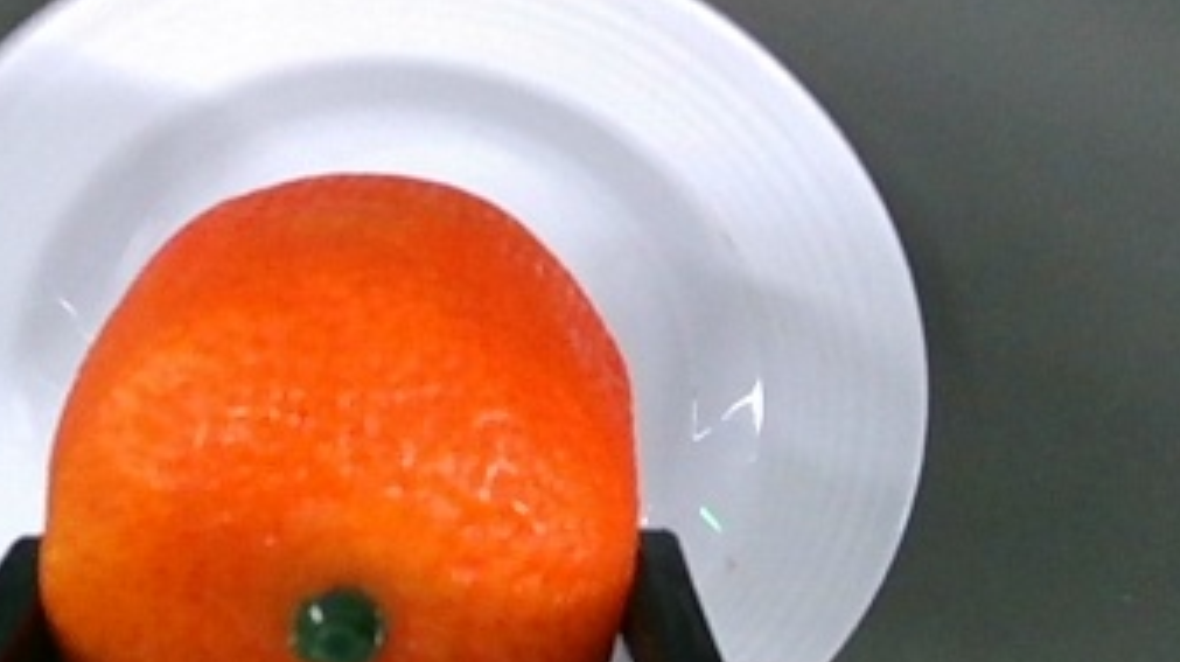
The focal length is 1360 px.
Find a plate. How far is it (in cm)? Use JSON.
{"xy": [498, 57], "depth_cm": 26.4}
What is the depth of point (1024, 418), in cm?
30.9
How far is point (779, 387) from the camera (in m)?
0.28
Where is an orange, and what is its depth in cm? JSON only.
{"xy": [341, 527], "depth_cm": 12.3}
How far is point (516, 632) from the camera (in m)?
0.13
